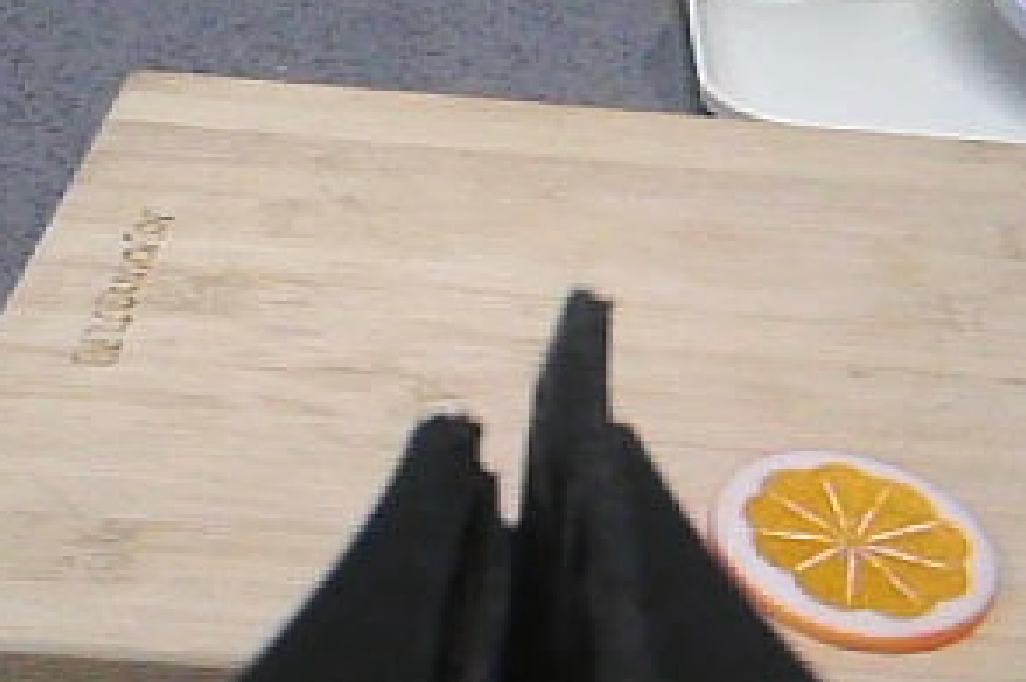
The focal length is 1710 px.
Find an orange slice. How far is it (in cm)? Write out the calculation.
Position in the image: (845, 547)
Edges: (723, 493), (989, 611)
Span in pixels = √((989 − 723)² + (611 − 493)²) = 291 px
Real span ≈ 5.8 cm
Distance = focal length × real span / span in pixels = 1710 × 5.8 / 291 = 34.1 cm
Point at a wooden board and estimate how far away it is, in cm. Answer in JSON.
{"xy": [278, 274], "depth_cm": 43.3}
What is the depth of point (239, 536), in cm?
34.7
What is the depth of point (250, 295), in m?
0.424
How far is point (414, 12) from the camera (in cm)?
62.9
